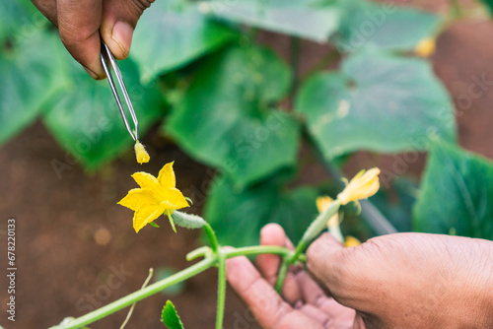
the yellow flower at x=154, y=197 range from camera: 0.307 metres.
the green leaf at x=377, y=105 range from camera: 0.549 metres.
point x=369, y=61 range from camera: 0.589 metres.
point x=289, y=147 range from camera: 0.570 metres.
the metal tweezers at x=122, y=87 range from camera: 0.327 metres.
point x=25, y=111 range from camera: 0.543 metres.
